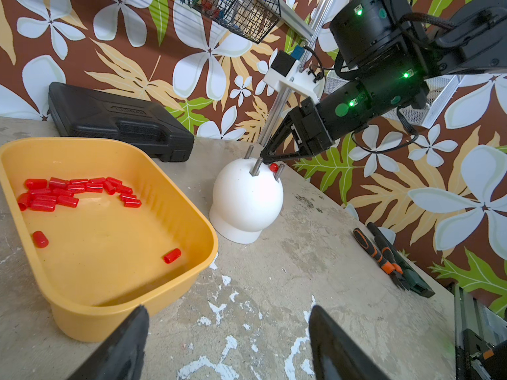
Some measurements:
To be in line with the black case located at column 89, row 112, the fingertips should slide 24.0 cm left.
From the hand camera's perspective, the black case located at column 89, row 112 is offset from the gripper centerline by 3.3 cm up.
To line the gripper up with the yellow tub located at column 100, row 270, it needs to move 14.0 cm left.
The fingertips would draw level with the black case located at column 89, row 112 after a forward move of 33.2 cm.
Only counting the approach direction, the yellow tub is forward of the fingertip plane by 11.5 cm.
